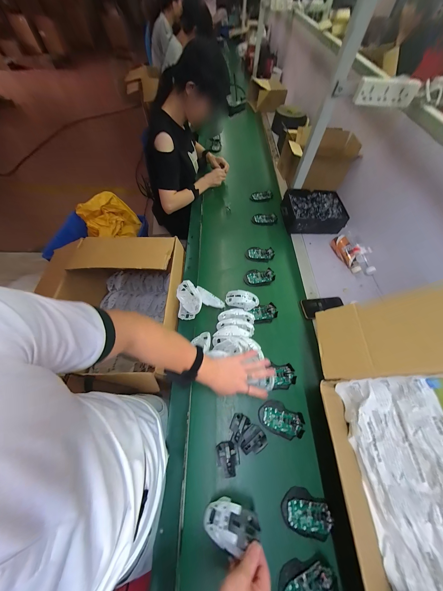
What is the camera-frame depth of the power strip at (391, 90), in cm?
56.5
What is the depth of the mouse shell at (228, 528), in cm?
39.0
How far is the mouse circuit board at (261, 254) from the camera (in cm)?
77.9
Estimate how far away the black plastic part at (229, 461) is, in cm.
46.6
